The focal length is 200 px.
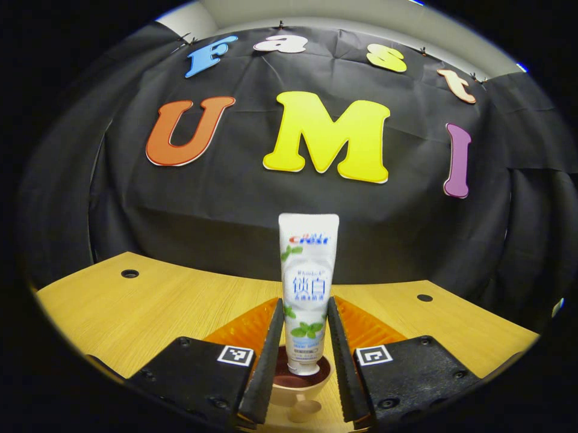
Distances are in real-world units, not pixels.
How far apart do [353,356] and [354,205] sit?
0.45 meters

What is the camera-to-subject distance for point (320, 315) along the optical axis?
0.11 metres

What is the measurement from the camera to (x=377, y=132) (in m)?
0.46

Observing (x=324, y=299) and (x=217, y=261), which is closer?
(x=324, y=299)

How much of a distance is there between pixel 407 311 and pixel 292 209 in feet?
1.29

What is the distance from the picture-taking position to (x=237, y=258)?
0.47 meters

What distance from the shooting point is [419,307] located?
1.085 feet

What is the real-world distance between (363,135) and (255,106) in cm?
32.7

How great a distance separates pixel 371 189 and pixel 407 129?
0.27 metres

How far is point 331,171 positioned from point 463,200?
489mm

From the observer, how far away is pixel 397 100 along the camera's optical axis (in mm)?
453

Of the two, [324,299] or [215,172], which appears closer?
[324,299]

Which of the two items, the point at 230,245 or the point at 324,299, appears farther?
the point at 230,245

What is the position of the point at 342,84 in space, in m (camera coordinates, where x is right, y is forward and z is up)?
(0.154, 0.460, 0.484)

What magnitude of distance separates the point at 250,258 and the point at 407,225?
17.67 inches

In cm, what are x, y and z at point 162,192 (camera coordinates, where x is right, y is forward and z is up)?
(-35.7, 45.1, 7.8)

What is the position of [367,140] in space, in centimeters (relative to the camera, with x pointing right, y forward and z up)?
(21.2, 46.4, 24.3)

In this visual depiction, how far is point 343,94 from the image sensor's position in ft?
1.52

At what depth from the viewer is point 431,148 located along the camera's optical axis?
44.6 centimetres

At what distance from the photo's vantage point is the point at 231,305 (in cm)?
32.5

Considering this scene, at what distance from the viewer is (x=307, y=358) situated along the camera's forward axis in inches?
4.23
